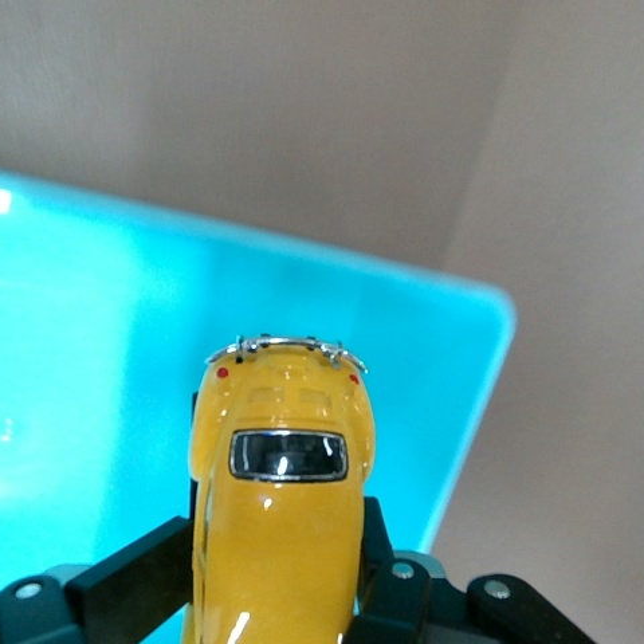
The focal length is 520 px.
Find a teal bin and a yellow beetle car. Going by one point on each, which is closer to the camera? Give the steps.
Teal bin: pixel (48, 318), depth ≈ 21.5 cm
Yellow beetle car: pixel (283, 425), depth ≈ 11.5 cm
Depths: 11.5 < 21.5
Closer: yellow beetle car
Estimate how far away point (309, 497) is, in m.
0.112
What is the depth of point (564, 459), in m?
0.323
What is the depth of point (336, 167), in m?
0.231
